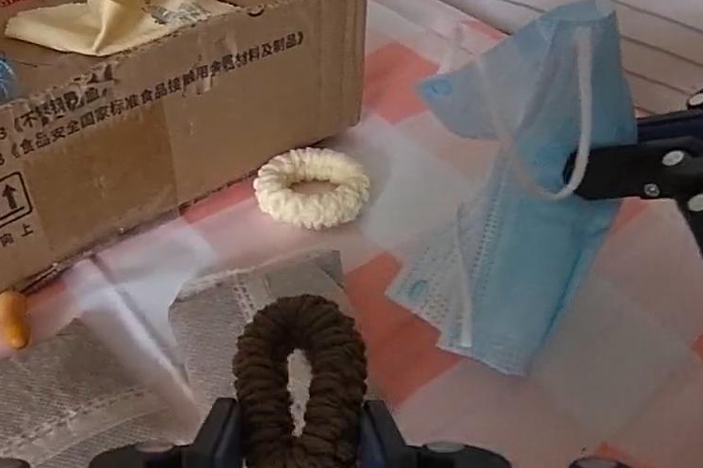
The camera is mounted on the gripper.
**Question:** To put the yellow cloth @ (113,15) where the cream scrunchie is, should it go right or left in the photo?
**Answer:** right

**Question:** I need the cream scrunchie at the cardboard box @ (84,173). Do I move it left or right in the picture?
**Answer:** left

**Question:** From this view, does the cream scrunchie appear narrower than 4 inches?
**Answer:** Yes

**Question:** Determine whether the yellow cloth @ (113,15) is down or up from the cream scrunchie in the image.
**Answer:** up

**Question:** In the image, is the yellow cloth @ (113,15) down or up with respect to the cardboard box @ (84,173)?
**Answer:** up

